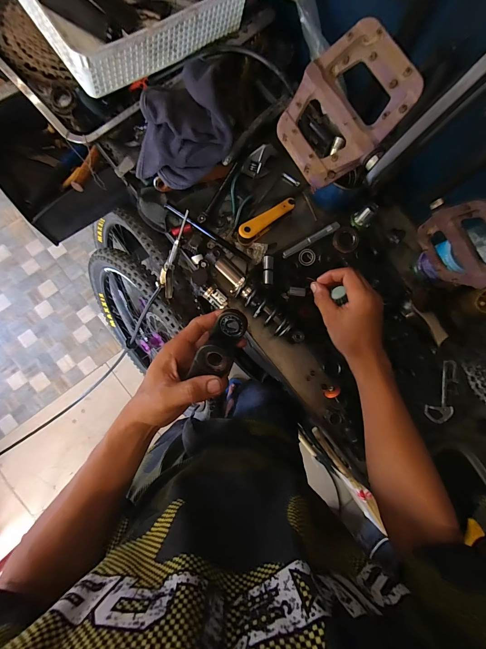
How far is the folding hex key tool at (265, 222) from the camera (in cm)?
56.5
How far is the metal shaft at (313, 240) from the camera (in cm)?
58.2
